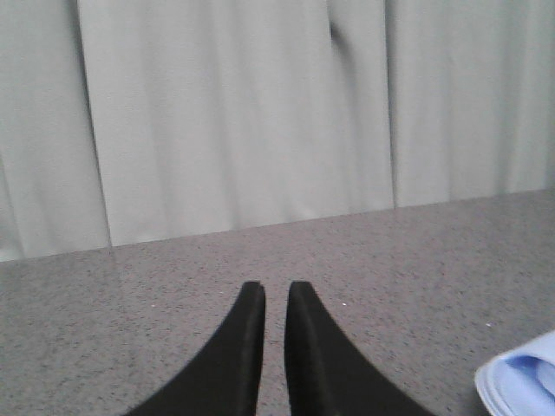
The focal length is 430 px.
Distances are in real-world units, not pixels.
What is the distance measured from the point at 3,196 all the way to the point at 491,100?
72.2 cm

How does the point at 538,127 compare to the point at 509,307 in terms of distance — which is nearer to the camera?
the point at 509,307

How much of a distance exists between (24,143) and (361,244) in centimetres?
46.1

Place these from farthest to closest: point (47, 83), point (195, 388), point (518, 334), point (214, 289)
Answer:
point (47, 83)
point (214, 289)
point (518, 334)
point (195, 388)

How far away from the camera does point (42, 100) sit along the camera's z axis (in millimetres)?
557

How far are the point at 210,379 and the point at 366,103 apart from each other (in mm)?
588

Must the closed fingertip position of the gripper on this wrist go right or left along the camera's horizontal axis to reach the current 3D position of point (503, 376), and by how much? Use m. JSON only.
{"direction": "right", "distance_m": 0.147}

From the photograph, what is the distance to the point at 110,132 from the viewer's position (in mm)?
574

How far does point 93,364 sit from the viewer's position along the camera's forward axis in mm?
376

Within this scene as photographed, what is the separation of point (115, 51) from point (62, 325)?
1.086 feet

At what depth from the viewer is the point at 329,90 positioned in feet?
2.01

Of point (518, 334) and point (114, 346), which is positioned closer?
point (518, 334)

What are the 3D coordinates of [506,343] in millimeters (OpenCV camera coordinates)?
(187, 125, 354)

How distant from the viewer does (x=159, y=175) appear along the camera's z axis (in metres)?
0.60

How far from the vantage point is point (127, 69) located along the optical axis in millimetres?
555

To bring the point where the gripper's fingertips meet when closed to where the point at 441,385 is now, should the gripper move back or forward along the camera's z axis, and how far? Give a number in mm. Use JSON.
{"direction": "forward", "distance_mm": 199}

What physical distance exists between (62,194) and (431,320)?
0.49 metres

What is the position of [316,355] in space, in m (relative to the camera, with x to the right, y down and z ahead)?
(0.007, 0.030, 0.078)

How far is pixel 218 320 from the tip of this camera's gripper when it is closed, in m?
0.33

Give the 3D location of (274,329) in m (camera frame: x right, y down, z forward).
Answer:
(-0.003, 0.130, 0.400)

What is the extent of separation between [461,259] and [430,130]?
224 mm

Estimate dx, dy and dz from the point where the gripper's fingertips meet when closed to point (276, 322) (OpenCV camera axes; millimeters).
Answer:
(-1, 94, 294)

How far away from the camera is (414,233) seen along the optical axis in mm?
578

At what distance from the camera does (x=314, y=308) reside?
0.316 feet

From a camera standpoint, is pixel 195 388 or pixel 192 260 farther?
pixel 192 260

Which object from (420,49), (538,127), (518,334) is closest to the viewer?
(518,334)

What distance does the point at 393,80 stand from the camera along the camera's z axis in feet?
2.03
